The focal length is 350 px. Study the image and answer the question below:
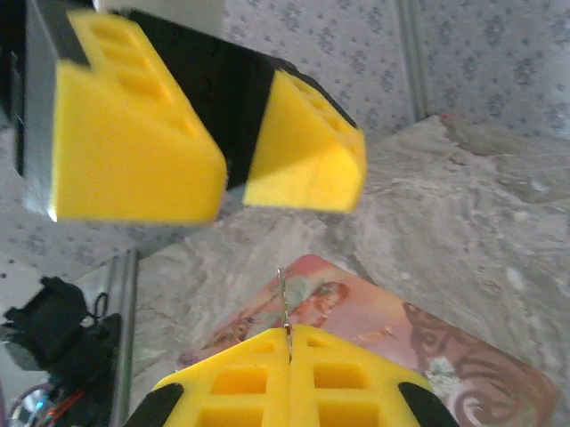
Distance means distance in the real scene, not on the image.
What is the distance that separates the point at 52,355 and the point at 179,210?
1.451 feet

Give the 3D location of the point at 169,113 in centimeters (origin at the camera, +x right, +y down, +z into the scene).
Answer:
(-2.5, -2.2, 7.4)

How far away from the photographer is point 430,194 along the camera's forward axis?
54.4 cm

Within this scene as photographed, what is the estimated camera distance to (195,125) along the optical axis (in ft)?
0.243

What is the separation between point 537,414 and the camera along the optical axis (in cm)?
19.8

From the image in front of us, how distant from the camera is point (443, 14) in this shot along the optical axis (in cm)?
65.4

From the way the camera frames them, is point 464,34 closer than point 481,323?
No

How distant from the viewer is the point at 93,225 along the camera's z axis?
69.9 cm

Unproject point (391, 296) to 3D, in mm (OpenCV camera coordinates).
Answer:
(91, 72, 301)

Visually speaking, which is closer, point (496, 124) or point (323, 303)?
point (323, 303)

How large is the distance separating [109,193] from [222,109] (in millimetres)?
89

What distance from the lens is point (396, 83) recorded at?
2.597ft

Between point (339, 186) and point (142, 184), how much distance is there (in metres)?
0.062

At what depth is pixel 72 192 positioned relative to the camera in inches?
2.85

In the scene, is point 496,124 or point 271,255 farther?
point 496,124

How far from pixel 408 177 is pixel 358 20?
354mm

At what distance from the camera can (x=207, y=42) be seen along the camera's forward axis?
13.3 centimetres

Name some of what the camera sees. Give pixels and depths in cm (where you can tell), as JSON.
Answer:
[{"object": "pink box", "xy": [427, 355], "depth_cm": 24.8}, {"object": "key", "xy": [282, 297]}]
